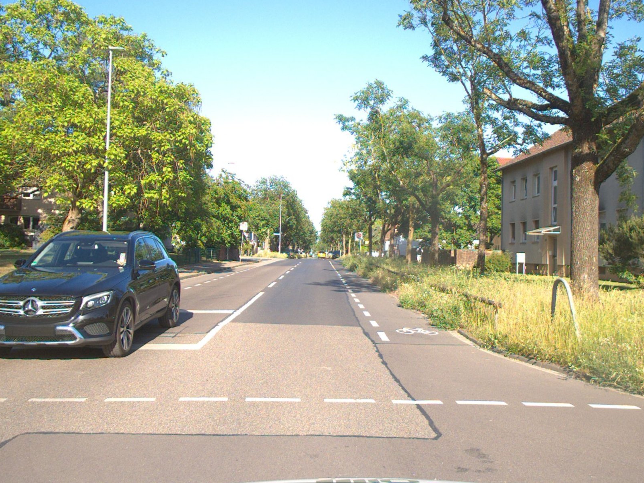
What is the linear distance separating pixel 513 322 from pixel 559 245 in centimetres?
2861

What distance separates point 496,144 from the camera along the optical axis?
847 inches

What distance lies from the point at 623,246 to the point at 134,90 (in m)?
19.0

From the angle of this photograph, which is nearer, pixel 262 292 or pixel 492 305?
pixel 492 305

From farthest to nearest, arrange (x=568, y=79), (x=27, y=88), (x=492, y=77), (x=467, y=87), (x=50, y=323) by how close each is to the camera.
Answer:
(x=27, y=88) → (x=467, y=87) → (x=492, y=77) → (x=568, y=79) → (x=50, y=323)

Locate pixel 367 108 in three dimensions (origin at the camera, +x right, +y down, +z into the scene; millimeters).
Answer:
(2201, -6104, 31339)

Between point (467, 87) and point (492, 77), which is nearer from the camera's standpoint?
point (492, 77)

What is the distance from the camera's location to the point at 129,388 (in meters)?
6.54

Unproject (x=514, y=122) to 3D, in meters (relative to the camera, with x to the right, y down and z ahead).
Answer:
(6.88, -4.04, 23.02)

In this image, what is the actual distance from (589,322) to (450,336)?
2.84 meters

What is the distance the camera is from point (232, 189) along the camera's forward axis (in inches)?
2173

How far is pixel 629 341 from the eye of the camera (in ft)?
25.1

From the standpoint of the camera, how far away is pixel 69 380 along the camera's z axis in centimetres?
696

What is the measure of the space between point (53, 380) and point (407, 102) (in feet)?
88.8

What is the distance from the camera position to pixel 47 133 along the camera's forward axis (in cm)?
2788

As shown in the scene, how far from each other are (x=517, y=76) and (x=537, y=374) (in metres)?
6.89

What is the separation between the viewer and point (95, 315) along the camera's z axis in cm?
834

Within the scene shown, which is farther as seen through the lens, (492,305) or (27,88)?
(27,88)

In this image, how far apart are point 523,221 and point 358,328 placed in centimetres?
3388

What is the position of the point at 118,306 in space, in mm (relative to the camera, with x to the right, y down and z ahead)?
(-2684, 819, 8607)

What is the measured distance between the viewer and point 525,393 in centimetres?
669

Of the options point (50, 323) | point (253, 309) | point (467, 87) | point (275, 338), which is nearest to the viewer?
point (50, 323)

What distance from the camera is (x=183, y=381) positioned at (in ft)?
22.8
